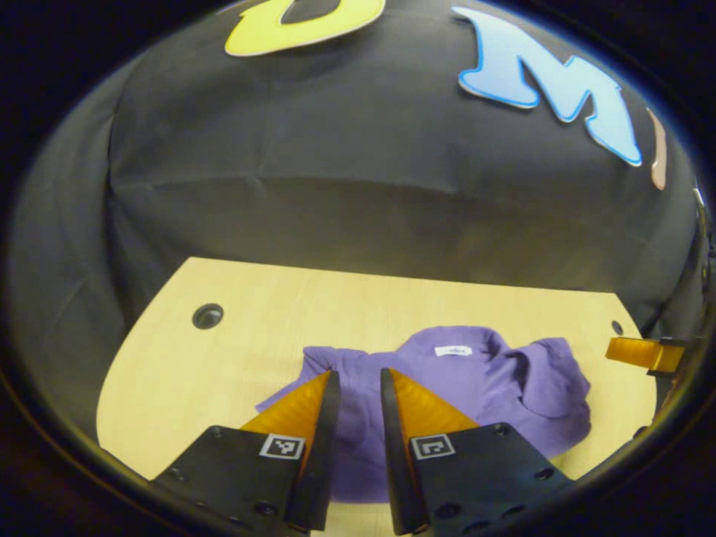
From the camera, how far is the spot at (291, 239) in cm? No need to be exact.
44

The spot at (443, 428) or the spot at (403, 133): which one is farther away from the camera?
spot at (403, 133)

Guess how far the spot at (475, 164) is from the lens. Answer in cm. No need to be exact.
30

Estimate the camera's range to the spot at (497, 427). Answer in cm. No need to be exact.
6

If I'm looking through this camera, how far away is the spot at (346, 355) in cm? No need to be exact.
28

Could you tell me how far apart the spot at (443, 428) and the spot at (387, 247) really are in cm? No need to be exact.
37

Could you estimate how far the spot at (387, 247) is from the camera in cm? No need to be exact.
42

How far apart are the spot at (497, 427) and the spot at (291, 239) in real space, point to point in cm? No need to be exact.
44

